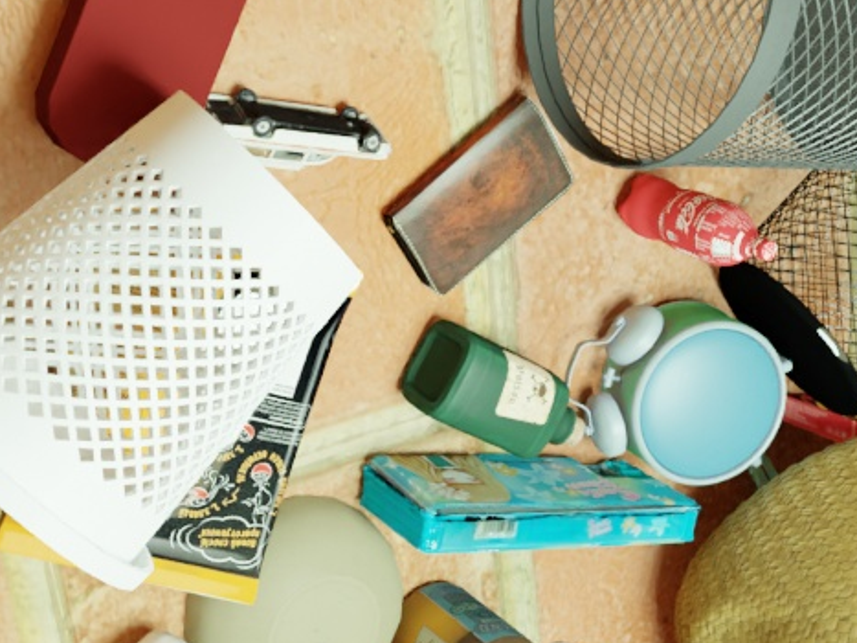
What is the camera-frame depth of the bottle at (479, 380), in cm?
112.2
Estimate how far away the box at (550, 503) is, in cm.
114.5
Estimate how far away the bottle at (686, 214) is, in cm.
110.7
